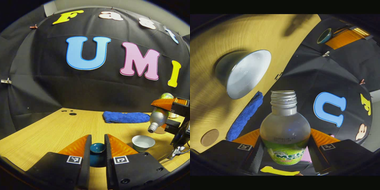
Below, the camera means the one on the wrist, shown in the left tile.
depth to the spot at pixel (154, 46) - 51.6 centimeters
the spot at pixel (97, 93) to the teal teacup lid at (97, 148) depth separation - 55.2 centimeters
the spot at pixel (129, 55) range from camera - 55.2 centimeters
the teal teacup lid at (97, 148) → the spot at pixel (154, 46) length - 91.3 centimeters
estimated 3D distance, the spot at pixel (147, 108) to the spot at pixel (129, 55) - 55.4 centimeters
